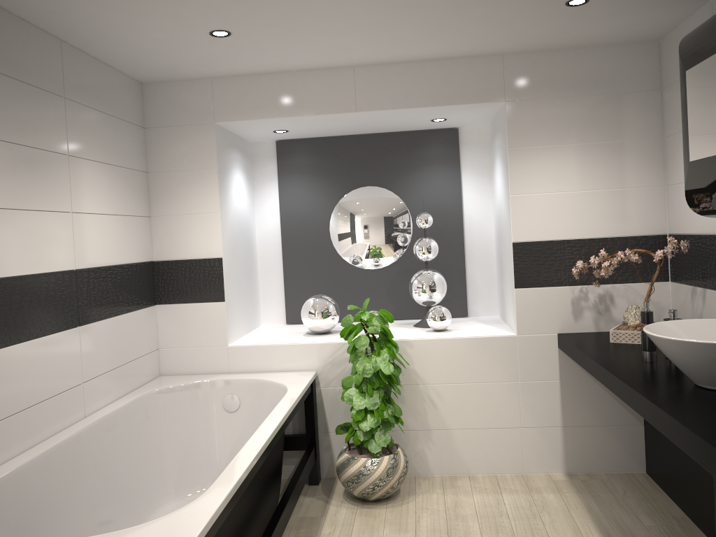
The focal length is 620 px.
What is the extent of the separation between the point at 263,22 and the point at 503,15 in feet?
3.80

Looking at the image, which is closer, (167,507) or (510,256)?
(167,507)

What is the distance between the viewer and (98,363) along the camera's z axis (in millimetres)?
3206

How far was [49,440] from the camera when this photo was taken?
8.90ft

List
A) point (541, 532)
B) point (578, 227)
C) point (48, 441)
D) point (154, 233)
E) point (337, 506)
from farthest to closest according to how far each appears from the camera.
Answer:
point (154, 233)
point (578, 227)
point (337, 506)
point (541, 532)
point (48, 441)

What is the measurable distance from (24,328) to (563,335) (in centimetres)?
280

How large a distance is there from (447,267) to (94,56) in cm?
268

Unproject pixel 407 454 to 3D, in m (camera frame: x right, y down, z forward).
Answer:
(0.31, 1.27, 3.80)

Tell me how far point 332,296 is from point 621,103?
2345mm

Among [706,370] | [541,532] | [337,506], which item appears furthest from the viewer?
[337,506]

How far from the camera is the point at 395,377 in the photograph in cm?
356

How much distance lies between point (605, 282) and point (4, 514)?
319 cm

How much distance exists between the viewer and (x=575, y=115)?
365 centimetres

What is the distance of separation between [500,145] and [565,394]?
1.59 m

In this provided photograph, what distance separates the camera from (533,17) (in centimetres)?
307

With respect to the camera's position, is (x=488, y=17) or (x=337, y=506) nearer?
(x=488, y=17)

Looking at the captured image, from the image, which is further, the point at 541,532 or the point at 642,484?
the point at 642,484

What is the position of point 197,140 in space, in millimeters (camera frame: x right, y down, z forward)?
(-1004, -671, 3878)

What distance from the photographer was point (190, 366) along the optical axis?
392 cm

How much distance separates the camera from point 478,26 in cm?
316

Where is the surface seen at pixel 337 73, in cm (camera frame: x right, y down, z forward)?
(-13, -107, 378)

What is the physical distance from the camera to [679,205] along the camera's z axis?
345 centimetres

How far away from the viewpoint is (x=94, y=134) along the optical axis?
3.28 metres
